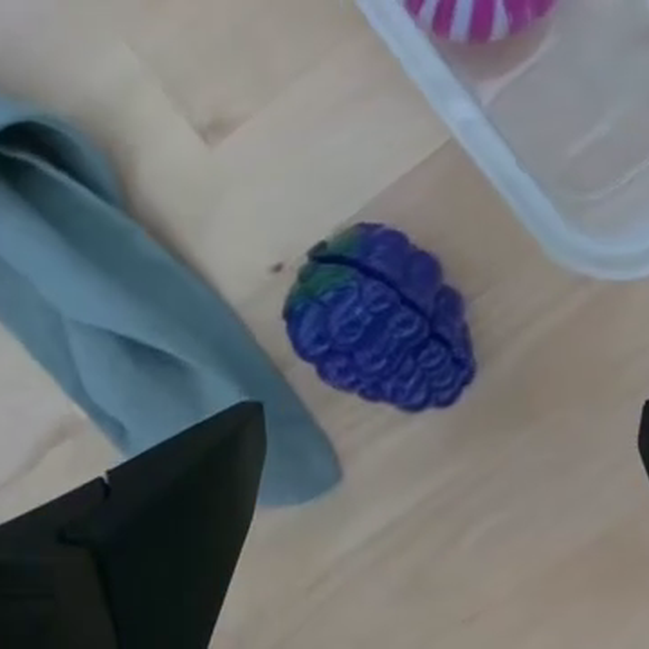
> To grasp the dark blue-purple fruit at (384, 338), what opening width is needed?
5.4 cm
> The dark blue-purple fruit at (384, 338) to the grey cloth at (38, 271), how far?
11.2 cm
